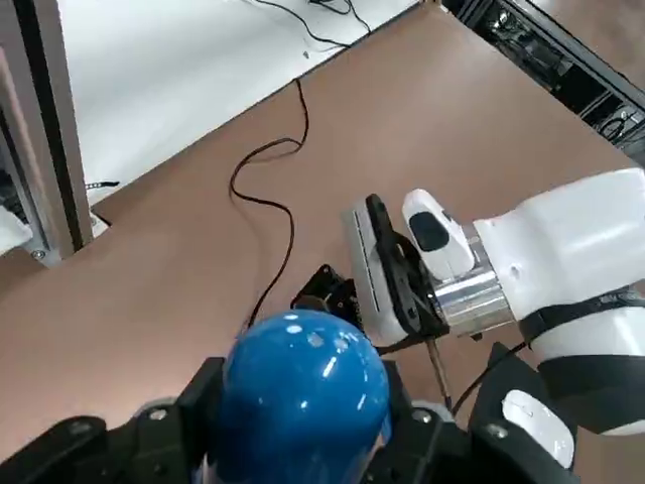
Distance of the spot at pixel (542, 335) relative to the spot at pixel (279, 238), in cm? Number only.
32.8

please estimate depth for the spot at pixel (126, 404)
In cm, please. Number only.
36.7

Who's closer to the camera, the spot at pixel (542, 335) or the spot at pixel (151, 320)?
spot at pixel (542, 335)

